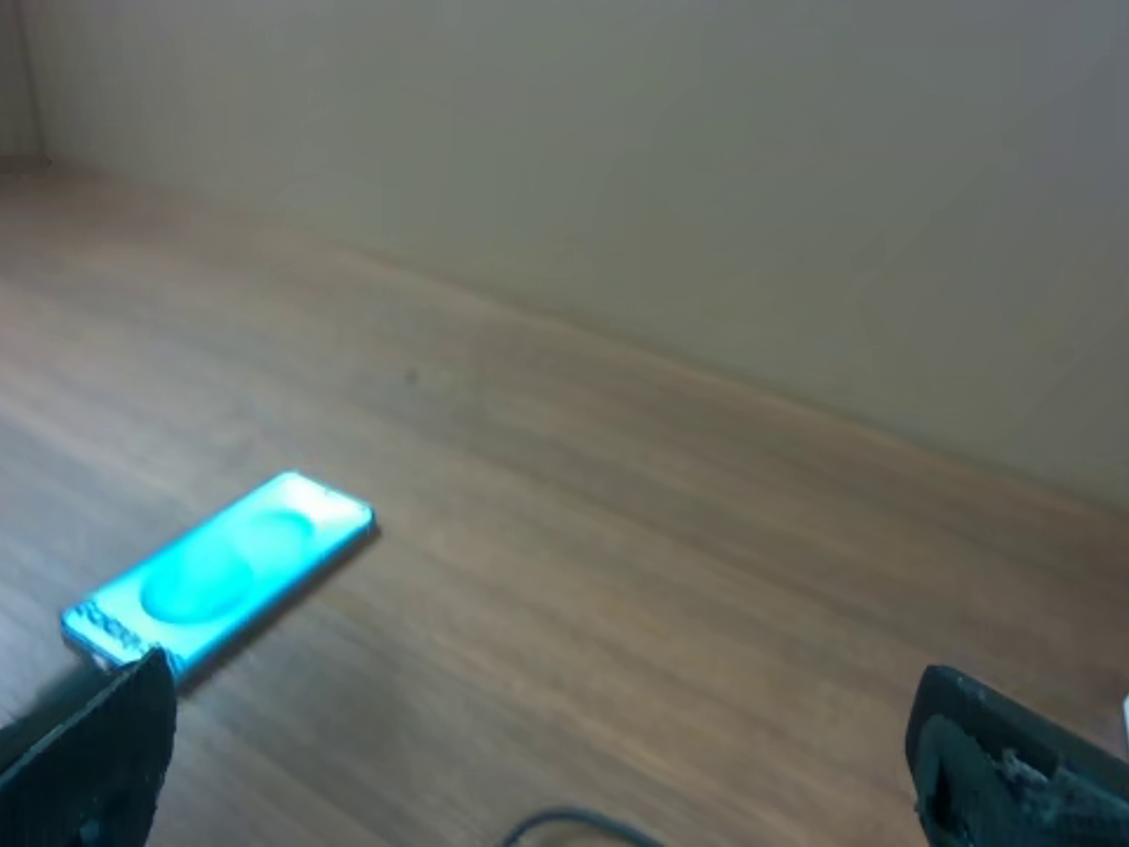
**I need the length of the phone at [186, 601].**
5.7 inches.

